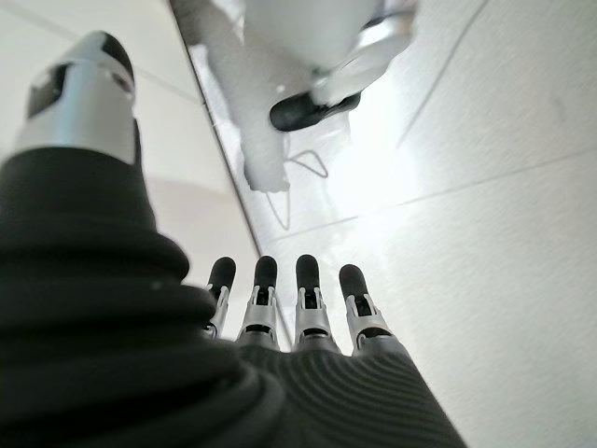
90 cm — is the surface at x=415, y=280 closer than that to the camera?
Yes.
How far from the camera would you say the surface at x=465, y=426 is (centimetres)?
60.4
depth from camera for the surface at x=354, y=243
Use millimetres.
579
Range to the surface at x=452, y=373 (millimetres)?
594
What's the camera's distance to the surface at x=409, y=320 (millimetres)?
589
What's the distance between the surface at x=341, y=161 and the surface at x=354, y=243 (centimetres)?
16.2
